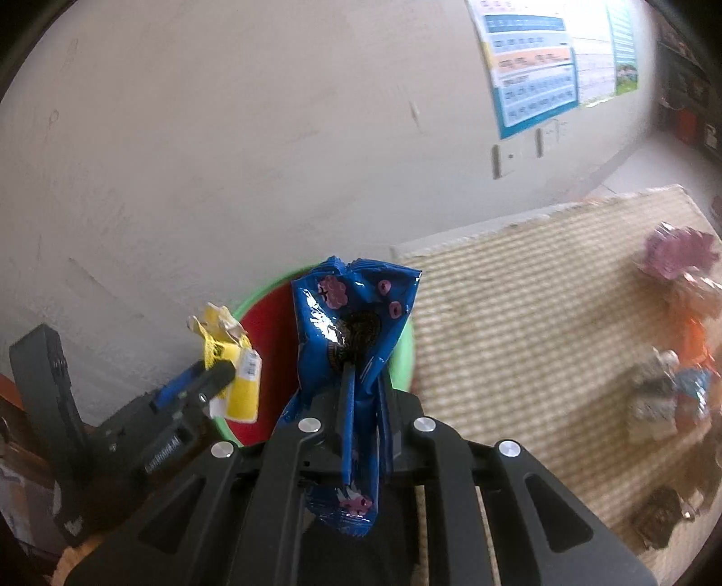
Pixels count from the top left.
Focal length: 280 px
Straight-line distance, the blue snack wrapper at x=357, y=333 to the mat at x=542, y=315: 19 centimetres.
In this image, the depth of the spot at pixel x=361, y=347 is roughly 12 centimetres.
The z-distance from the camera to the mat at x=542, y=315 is 22 centimetres.
